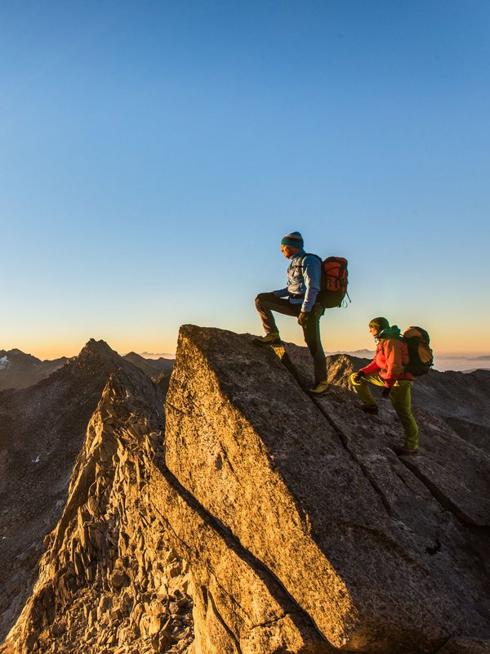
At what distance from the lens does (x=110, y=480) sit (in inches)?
621

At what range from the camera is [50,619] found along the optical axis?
13.8 m

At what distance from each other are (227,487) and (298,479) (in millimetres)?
1750

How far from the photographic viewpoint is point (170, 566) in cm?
1055

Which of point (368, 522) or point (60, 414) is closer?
point (368, 522)

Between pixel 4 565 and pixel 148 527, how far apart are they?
18.9 metres

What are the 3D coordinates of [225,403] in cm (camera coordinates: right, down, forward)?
(-40, 159, 823)

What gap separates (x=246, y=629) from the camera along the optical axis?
6.94 meters

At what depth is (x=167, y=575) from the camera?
34.6ft

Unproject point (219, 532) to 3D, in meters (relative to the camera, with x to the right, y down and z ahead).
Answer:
(-0.51, 4.11, 7.91)

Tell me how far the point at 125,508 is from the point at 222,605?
7.01 m

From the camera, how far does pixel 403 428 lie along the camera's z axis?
9.43 meters

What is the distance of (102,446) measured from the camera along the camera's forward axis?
17344mm

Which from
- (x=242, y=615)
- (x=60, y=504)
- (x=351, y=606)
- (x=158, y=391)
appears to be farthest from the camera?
(x=158, y=391)

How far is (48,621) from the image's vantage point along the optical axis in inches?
545

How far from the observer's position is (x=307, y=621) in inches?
246

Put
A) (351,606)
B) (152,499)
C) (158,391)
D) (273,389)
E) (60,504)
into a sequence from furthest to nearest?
(158,391), (60,504), (152,499), (273,389), (351,606)

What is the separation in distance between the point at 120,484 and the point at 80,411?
28.5 meters

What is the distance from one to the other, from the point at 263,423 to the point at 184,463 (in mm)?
2681

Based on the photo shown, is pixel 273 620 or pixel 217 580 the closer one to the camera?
pixel 273 620

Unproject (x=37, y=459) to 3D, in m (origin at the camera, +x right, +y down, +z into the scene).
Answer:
(-18.56, 11.83, 35.47)

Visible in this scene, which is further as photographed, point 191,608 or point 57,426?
point 57,426

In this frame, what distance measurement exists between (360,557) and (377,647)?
1.20m
